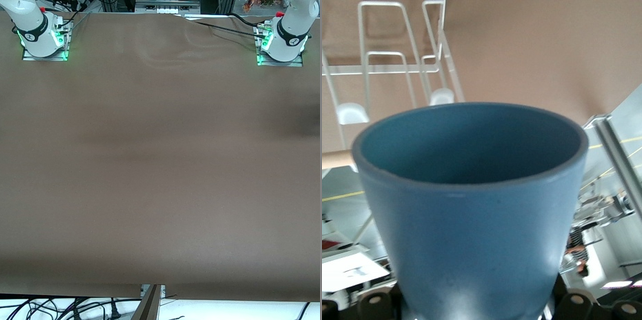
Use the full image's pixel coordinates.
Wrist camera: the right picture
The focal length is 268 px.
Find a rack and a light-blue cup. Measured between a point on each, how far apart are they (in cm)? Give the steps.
Rack: pixel (382, 62), depth ≈ 35.9 cm
Light-blue cup: pixel (472, 207), depth ≈ 6.7 cm
Gap in the image plane ≈ 21.7 cm
Depth gap = 35.9 - 6.7 = 29.2 cm
Total distance = sqrt(gap in the image plane^2 + depth gap^2) = sqrt(21.7^2 + 29.2^2) = 36.4 cm
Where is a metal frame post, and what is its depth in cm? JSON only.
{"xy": [637, 200], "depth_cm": 76.0}
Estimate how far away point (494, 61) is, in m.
0.42
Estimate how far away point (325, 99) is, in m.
0.39
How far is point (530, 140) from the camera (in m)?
0.12
